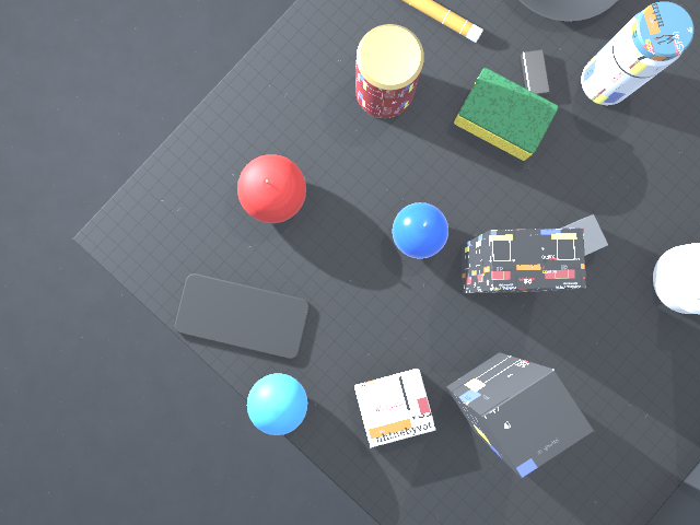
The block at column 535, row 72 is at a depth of 77 cm.
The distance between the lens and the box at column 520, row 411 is 55 cm.
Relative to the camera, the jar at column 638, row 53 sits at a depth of 64 cm.
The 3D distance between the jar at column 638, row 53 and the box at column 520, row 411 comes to 39 cm.
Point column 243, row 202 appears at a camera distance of 71 cm.
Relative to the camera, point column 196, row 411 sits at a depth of 166 cm.
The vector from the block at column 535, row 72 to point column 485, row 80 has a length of 8 cm.
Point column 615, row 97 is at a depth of 74 cm.
